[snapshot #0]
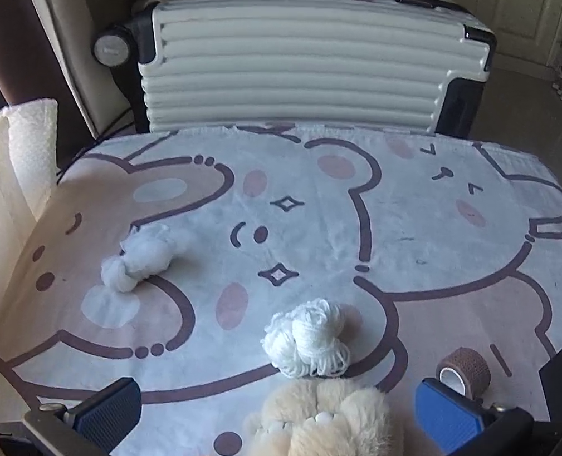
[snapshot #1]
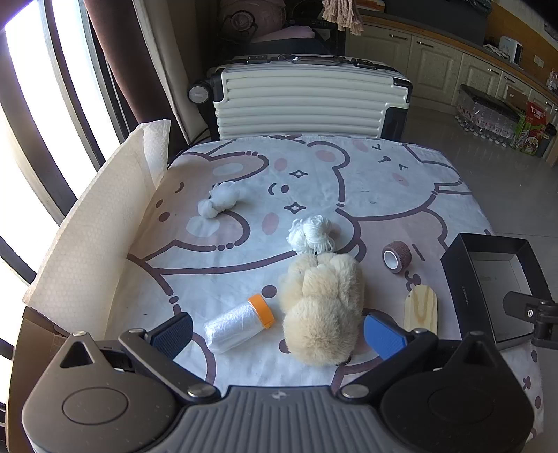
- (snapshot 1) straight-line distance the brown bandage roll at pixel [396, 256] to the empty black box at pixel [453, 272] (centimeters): 10.7
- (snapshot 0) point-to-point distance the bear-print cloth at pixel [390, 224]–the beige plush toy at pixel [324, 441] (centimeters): 27.9
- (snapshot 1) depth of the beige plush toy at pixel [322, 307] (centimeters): 26.2
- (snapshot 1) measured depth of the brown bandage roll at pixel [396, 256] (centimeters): 34.5
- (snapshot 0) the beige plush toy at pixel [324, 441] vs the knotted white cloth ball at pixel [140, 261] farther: knotted white cloth ball
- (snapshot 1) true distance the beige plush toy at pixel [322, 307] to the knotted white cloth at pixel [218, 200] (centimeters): 26.7
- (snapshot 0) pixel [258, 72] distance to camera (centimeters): 52.1
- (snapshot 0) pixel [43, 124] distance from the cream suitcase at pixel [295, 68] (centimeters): 32.0
